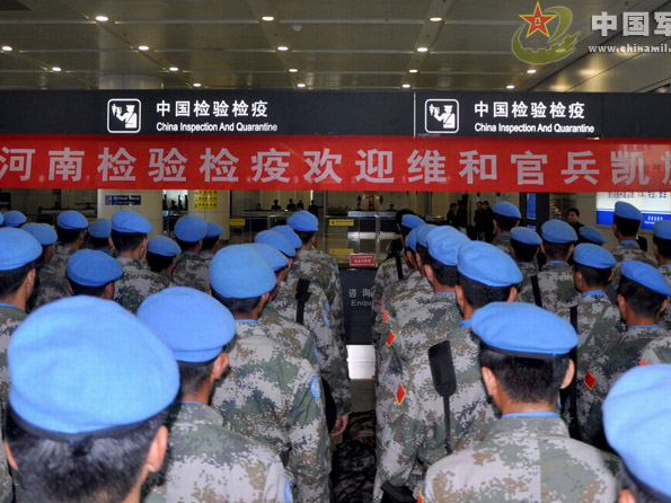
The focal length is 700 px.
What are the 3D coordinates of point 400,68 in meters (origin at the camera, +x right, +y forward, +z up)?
(1.28, 13.73, 3.58)

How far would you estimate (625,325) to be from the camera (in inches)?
156

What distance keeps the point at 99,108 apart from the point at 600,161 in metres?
4.30

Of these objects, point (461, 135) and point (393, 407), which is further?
point (461, 135)

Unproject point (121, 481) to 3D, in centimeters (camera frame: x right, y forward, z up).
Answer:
(-32, 105, -34)

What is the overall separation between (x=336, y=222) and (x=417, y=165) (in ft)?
13.9

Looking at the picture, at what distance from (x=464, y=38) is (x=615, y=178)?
19.4 ft

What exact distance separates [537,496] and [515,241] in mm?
4205

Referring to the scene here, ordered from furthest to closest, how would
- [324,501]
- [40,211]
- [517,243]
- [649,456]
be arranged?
[40,211] → [517,243] → [324,501] → [649,456]

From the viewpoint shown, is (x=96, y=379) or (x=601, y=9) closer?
(x=96, y=379)

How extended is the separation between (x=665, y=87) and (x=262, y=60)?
694cm

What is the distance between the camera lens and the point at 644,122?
5706 mm

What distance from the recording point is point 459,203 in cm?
1986

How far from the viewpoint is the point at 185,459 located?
5.38 ft

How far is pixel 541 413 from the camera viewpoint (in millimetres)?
1729

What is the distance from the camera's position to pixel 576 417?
356cm

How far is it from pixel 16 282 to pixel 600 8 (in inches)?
367

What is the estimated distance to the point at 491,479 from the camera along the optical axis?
1594mm

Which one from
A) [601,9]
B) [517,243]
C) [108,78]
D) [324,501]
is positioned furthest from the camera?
[108,78]

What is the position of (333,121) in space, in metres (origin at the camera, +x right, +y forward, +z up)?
(-0.02, 5.83, 1.08)

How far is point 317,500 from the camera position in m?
2.47

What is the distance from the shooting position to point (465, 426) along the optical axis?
7.91ft

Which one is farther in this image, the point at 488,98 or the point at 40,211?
the point at 40,211
